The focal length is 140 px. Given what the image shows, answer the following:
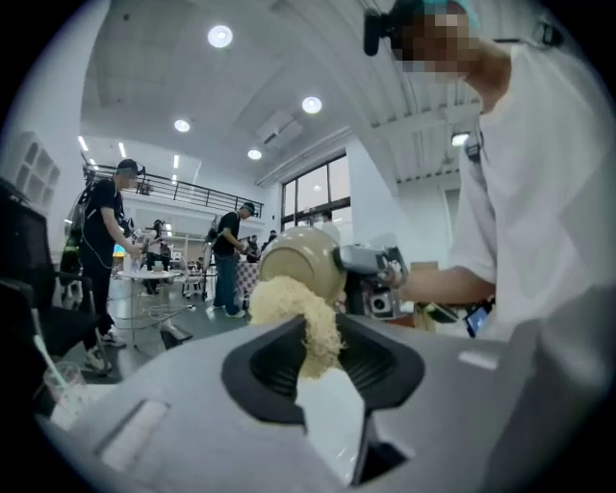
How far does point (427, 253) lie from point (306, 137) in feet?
17.76

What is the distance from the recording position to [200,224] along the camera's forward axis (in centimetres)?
477.1

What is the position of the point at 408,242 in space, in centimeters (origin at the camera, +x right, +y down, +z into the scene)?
(225.2, -4.2, 317.0)

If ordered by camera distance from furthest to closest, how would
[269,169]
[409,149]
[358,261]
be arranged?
[269,169]
[409,149]
[358,261]

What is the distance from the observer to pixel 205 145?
14.052 feet

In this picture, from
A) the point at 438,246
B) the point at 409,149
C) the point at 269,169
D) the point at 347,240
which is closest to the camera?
the point at 409,149

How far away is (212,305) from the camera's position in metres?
2.15

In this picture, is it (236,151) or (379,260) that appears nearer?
(379,260)

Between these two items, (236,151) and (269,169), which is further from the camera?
(269,169)

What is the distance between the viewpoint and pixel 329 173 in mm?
5097

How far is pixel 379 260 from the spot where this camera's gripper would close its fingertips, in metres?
0.12

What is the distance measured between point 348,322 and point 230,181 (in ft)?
24.20

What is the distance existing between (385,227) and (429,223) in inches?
42.75

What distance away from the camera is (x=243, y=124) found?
3.88 m

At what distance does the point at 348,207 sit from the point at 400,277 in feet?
15.38

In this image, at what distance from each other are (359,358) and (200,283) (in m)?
3.82

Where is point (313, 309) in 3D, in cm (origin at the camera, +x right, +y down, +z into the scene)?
(-0.2, 5.1, 10.7)

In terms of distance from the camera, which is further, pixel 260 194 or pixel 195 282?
pixel 260 194

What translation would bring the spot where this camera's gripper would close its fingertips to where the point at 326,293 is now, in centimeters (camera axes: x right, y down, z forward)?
(0.4, -0.3, 3.4)

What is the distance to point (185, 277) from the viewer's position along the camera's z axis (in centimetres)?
232.4

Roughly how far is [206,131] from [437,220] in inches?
303.74

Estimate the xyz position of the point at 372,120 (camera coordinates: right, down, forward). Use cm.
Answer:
(78.5, -171.7, 158.5)

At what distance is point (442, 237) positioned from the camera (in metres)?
2.71

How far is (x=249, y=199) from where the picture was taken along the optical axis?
6.44m

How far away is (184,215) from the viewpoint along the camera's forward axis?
418.1 centimetres

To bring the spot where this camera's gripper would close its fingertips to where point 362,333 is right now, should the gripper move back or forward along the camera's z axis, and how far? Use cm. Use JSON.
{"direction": "back", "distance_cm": 2.8}

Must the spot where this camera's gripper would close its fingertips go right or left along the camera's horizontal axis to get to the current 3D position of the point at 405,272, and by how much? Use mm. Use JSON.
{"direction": "right", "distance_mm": 148}
